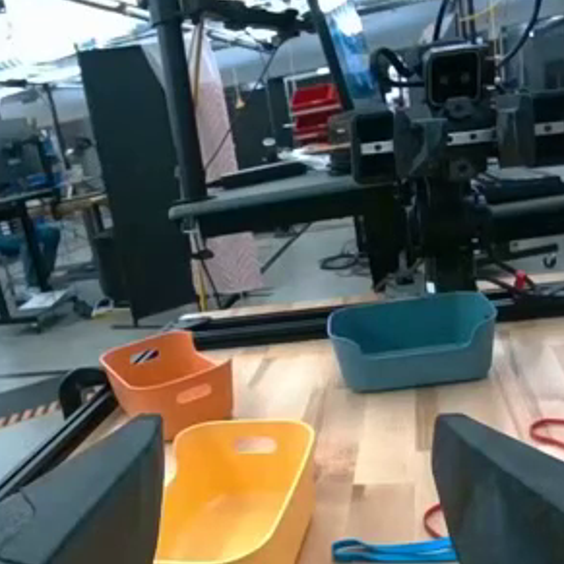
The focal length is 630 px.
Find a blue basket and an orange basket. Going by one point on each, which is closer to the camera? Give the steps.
Blue basket: pixel (386, 361), depth ≈ 57.6 cm
Orange basket: pixel (150, 361), depth ≈ 69.6 cm
Compare the depths: 57.6 < 69.6
Answer: blue basket
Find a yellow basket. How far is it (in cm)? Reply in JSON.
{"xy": [241, 491], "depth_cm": 45.8}
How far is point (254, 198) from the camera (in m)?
1.130
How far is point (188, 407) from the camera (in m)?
0.569
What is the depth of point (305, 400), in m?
0.608
